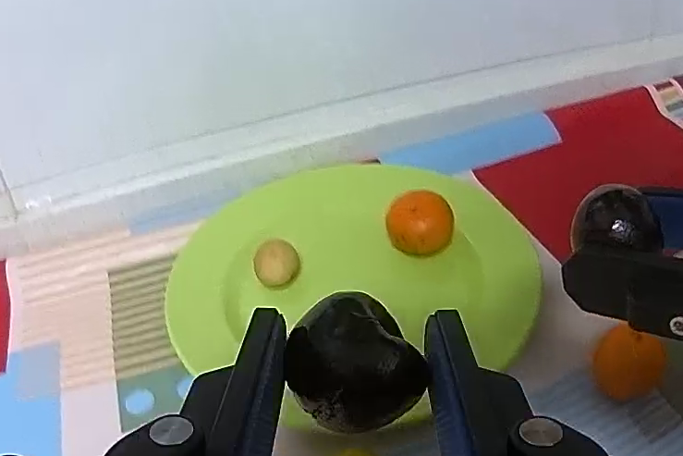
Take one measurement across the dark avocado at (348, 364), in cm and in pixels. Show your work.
True size: about 3.0 cm
Edges: (307, 310), (393, 423)
Size in pixels = sqrt((393 - 307)^2 + (423 - 310)^2) = 142 px
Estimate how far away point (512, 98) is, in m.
0.456
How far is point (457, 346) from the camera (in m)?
0.106
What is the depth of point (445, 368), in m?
0.101
